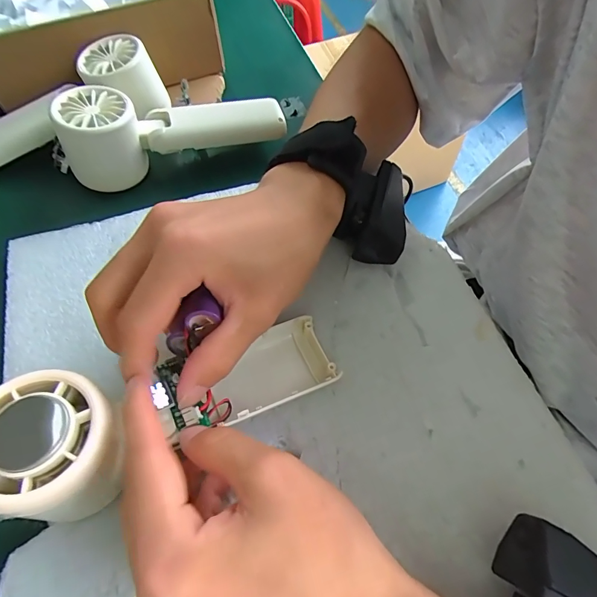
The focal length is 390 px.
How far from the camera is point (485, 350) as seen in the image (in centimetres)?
22.9

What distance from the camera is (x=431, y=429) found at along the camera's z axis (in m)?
0.210

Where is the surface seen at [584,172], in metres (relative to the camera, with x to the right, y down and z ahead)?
(0.149, -0.066, 0.205)

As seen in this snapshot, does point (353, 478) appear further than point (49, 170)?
No

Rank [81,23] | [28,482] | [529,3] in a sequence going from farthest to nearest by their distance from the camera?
[81,23]
[529,3]
[28,482]

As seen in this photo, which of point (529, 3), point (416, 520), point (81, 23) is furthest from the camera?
point (81, 23)

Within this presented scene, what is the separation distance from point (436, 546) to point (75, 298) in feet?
0.804

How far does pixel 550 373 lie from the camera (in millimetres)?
247

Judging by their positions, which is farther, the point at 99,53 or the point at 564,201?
the point at 99,53

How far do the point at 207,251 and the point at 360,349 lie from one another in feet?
0.371

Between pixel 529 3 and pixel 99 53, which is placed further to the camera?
pixel 99 53

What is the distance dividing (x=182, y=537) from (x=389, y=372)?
0.138 meters

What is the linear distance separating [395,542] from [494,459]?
0.216 feet

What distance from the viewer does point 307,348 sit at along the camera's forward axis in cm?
22.7

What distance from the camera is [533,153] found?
0.276 m

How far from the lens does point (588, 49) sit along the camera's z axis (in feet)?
0.600

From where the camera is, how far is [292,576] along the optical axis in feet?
0.398

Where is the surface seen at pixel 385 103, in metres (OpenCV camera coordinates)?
(0.064, -0.142, 0.287)

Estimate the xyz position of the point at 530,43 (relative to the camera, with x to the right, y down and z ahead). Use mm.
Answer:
(137, -151, 232)

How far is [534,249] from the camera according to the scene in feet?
0.765

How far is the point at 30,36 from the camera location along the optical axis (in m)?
0.302

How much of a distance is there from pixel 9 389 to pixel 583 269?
0.295 m
